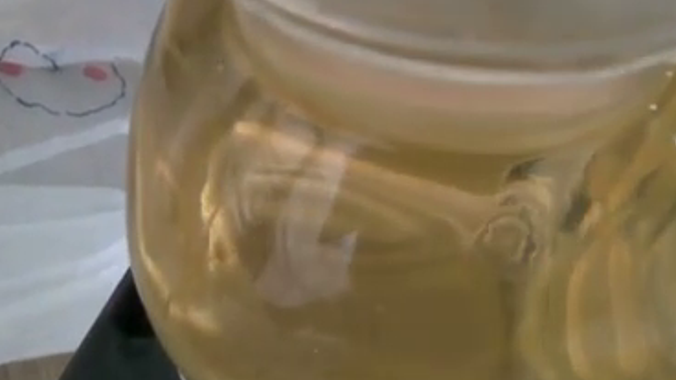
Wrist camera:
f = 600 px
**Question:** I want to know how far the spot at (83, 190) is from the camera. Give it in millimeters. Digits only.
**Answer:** 286

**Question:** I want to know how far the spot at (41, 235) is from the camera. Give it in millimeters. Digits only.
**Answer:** 253

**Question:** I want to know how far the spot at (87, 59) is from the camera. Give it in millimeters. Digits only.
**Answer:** 329

